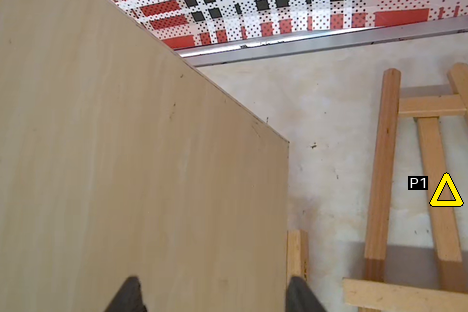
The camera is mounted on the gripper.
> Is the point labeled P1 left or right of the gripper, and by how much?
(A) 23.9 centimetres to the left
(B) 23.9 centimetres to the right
B
